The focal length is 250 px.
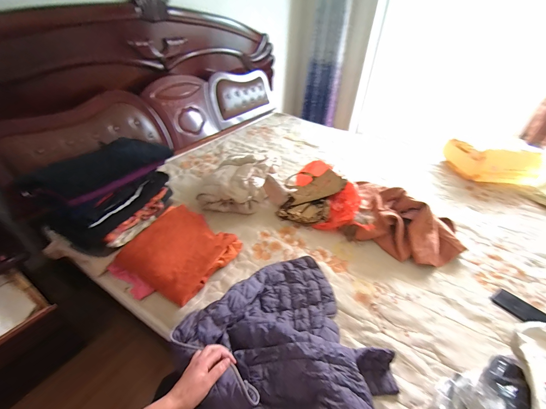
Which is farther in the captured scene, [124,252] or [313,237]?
[313,237]

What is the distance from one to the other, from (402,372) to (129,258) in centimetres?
82.6

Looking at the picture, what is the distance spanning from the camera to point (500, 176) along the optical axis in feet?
4.530

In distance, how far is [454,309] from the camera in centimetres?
78.0

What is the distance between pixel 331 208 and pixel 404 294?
1.395 feet

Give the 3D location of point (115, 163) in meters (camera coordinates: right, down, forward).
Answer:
(-0.550, -0.144, 0.883)

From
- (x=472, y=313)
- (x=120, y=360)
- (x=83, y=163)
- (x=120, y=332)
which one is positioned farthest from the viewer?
(x=120, y=332)

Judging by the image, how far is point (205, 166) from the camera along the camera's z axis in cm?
151.2

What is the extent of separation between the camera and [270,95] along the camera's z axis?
2736 mm

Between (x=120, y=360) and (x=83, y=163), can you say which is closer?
(x=83, y=163)

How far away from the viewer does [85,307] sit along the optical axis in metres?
1.250

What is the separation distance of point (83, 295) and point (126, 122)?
2.950ft

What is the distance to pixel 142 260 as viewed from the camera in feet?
2.547

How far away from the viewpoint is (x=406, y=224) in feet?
3.185

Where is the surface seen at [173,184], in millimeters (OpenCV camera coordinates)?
(-524, -102, 1329)

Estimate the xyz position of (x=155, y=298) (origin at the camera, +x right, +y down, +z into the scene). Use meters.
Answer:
(-0.355, 0.285, 0.767)

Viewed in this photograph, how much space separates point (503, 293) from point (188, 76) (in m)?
1.984

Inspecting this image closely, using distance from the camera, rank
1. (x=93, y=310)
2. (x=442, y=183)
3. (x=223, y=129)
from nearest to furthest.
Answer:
(x=93, y=310)
(x=442, y=183)
(x=223, y=129)

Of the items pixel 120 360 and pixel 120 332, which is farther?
pixel 120 332

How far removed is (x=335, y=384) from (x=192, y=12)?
6.856 feet

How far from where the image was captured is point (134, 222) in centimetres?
87.7

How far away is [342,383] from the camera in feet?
1.611

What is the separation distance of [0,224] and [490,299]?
1.613 meters
